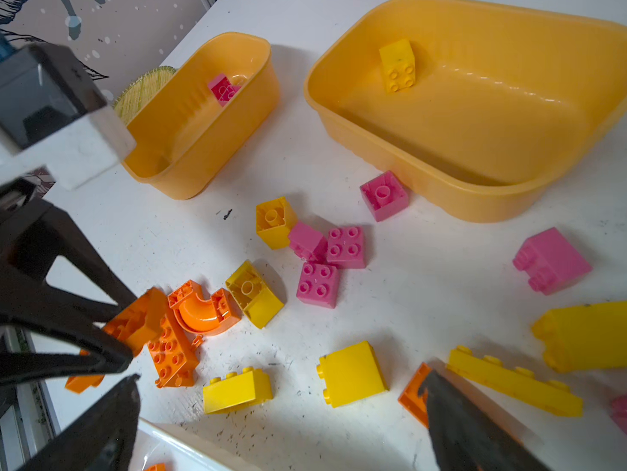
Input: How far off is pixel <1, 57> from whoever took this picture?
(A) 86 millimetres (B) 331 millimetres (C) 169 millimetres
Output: (A) 86 millimetres
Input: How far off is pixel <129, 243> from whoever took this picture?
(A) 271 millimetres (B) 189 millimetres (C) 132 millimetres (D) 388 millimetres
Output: (D) 388 millimetres
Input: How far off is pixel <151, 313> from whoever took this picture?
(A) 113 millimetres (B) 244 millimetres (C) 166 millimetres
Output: (C) 166 millimetres
